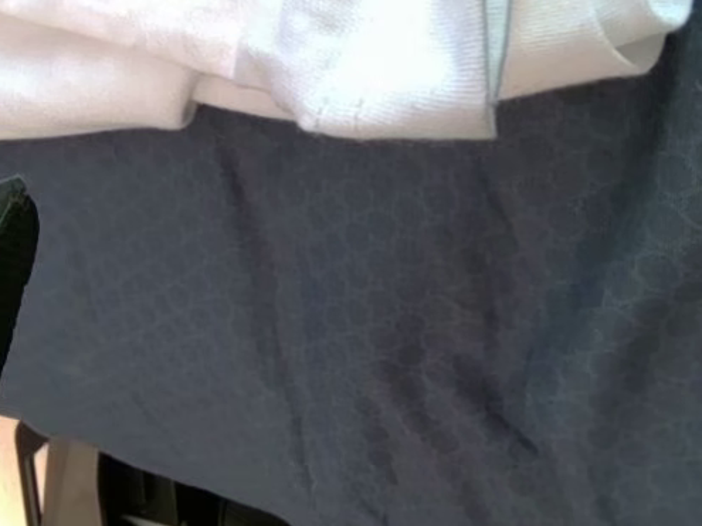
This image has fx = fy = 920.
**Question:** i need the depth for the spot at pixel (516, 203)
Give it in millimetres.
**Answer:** ~188mm

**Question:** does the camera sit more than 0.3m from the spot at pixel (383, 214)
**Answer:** No

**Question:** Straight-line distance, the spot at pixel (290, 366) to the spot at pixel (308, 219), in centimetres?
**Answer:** ~4.1cm

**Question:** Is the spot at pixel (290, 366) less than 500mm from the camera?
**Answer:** Yes

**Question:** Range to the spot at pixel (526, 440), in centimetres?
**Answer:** ~20.8cm

